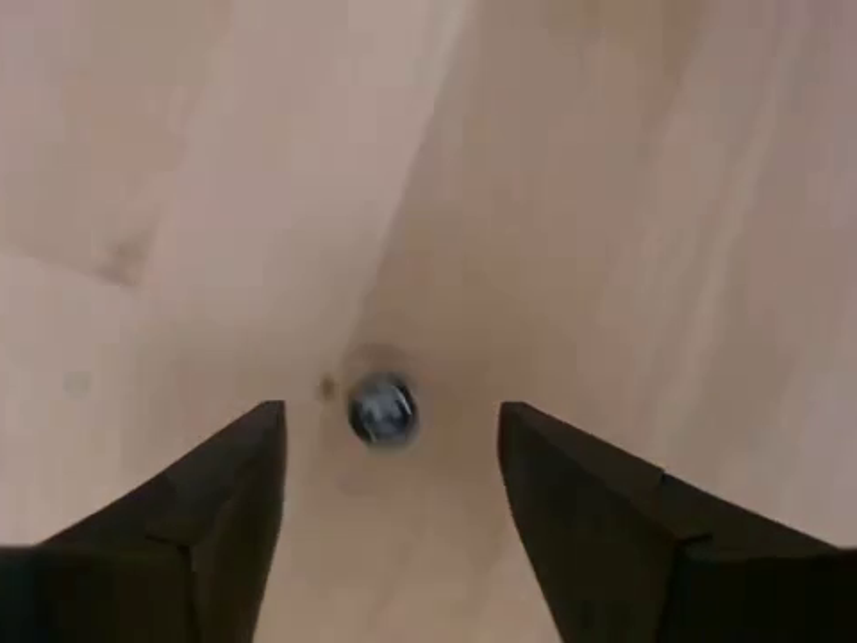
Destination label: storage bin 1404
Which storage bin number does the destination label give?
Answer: The label gives storage bin 1404.
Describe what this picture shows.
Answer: A small, dark, round object with a shiny grey top sits on a pale wooden surface between two dark gripper fingers.
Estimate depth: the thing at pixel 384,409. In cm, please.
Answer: Somewhere near 11.8 centimeters.
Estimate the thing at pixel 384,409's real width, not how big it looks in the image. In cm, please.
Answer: Around 1.4 centimeters, I'd say.
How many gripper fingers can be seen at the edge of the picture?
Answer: Two fingers
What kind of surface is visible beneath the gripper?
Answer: A light wooden surface
